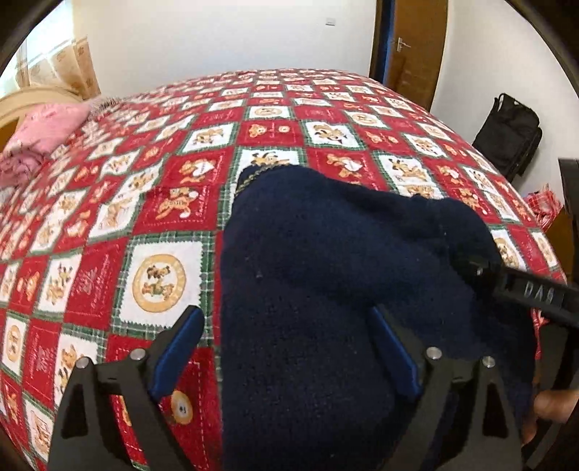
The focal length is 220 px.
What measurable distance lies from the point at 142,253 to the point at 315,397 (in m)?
0.18

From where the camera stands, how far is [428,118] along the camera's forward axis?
0.46m

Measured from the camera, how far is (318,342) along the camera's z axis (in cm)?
8.9

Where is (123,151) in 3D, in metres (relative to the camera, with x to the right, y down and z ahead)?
(-0.318, -0.190, 0.330)

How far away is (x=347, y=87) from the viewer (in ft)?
1.82

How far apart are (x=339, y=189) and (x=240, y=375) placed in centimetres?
12.3

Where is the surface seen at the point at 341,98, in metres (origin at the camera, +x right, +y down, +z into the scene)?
(0.152, -0.387, 0.470)

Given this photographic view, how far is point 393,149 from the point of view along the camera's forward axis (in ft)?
0.98

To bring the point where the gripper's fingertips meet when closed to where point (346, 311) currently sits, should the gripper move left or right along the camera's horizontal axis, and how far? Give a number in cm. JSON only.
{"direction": "right", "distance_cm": 3.0}

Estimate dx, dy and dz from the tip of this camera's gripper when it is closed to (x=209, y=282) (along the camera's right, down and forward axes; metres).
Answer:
(-0.054, -0.008, 0.028)

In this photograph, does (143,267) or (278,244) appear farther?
(143,267)

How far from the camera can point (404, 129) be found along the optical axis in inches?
14.10

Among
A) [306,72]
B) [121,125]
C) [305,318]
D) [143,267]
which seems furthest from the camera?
[306,72]

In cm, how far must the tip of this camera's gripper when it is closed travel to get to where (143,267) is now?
12.7

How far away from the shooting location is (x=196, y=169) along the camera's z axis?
9.96 inches

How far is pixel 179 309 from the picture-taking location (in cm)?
14.4

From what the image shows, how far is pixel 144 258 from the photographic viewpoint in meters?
0.17

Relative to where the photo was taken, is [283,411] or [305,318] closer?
[283,411]

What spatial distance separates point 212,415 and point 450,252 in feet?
0.64

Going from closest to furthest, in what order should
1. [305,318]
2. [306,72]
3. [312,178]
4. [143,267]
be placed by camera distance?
1. [305,318]
2. [312,178]
3. [143,267]
4. [306,72]

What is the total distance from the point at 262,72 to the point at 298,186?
1071mm

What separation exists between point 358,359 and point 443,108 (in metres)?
2.84

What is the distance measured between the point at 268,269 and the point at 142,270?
5.07 inches

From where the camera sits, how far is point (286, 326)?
9.1cm

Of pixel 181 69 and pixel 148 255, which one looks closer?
pixel 148 255

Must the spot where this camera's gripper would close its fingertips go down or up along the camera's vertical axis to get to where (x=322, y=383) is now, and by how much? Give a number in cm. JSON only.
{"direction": "down", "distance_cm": 2.1}

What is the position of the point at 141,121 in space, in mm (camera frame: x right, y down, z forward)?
(-384, -339, 440)
